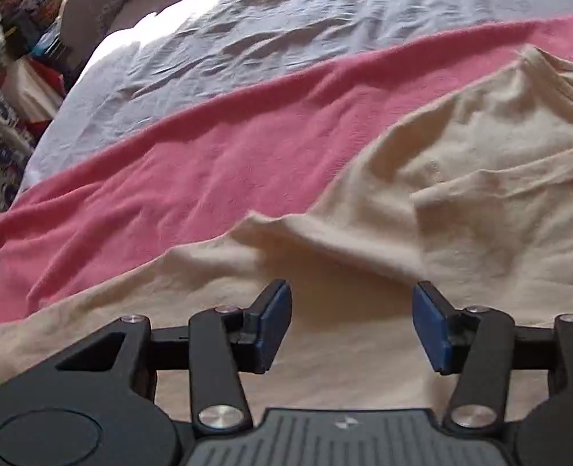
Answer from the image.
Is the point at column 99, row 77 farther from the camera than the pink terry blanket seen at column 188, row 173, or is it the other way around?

point at column 99, row 77

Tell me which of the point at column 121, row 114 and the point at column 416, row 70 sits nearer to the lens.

point at column 416, row 70

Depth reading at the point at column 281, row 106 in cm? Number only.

31.0

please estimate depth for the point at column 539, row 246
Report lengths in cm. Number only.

16.7

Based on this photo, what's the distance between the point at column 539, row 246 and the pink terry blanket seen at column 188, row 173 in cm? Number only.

23.9

